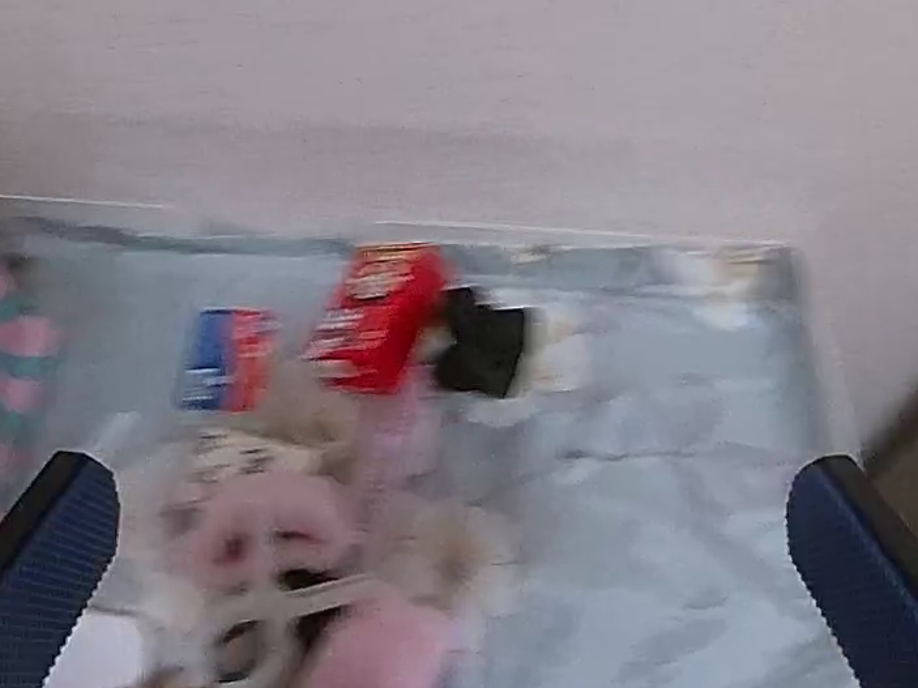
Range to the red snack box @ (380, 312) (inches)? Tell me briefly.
The distance from the camera to the red snack box @ (380, 312) is 16.8 in.

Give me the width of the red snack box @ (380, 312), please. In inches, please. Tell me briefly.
Width-wise, the red snack box @ (380, 312) comes in at 2.1 in.

